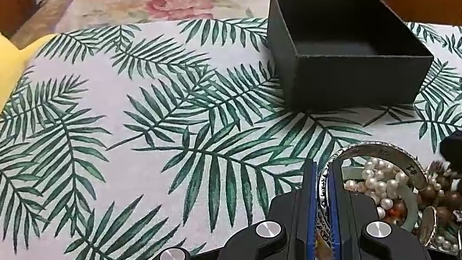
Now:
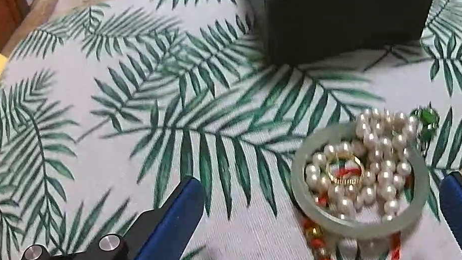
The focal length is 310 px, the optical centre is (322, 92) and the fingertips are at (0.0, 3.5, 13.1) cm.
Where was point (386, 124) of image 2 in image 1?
[385, 171]
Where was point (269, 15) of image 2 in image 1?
[296, 70]
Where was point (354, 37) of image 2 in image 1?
[360, 97]
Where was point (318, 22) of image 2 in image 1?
[335, 81]
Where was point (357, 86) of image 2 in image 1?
[359, 137]
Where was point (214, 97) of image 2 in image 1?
[240, 131]
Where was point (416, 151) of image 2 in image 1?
[406, 194]
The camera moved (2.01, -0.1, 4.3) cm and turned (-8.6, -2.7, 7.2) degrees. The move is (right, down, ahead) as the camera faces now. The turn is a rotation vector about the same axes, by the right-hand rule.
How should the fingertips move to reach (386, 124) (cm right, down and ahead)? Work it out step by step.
Same point in image 1: (385, 171)
Lens distortion: too large to triangulate
Depth ≈ 16.4 cm
Right of the camera = (x − centre x) × depth ÷ focal length = (386 − 322) × 16.4 ÷ 310 = 3.4 cm
Down from the camera = (y − centre y) × depth ÷ focal length = (124 − 92) × 16.4 ÷ 310 = 1.7 cm
Offset = (right, down, depth) − fingertips = (3.4, 1.7, 16.4) − (0.0, 3.5, 13.1) = (3.4, -1.8, 3.3) cm
Is that point where the fingertips would close? no
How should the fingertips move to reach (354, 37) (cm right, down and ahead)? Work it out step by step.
Same point in image 1: (360, 97)
Lens distortion: small
Corrected for the turn = (360, 97) rotated by (8.6, 2.7, -7.2) degrees = (373, 44)
Shift in x = 373 − 354 = 19 px
Pixels from centre = 373 − 322 = 51 px
Depth = (focal length × move right − pixels from centre × move ahead) ÷ shift = (310 × 2.01 − 51 × 4.3) ÷ 19 = (623.1 − 219.3) ÷ 19 = 403.8 ÷ 19 = 21.3 cm
Right of the camera = (x − centre x) × depth ÷ focal length = (354 − 322) × 21.3 ÷ 310 = 2.2 cm
Down from the camera = (y − centre y) × depth ÷ focal length = (37 − 92) × 21.3 ÷ 310 = -3.8 cm
Offset = (right, down, depth) − fingertips = (2.2, -3.8, 21.3) − (0.0, 3.5, 13.1) = (2.2, -7.3, 8.2) cm
Is that point where the fingertips would close? no
